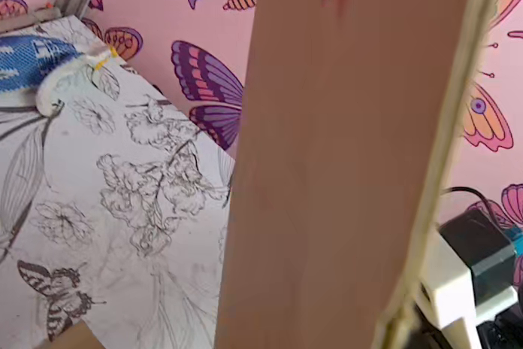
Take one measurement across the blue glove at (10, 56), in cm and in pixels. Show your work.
Actual size ≈ 7.3 cm
Edges: (9, 92), (11, 35)
Size in pixels = √((11 - 9)² + (92 - 35)²) = 57 px
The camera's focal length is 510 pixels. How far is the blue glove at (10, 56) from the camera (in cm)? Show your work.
Distance from the camera = focal length × actual size / size in pixels = 510 × 7.3 / 57 = 65.3 cm
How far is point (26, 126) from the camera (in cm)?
59.5
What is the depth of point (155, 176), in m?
0.67
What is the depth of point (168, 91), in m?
0.84
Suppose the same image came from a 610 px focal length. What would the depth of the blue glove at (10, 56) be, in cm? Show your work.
Distance from the camera = focal length × actual size / size in pixels = 610 × 7.3 / 57 = 78.1 cm
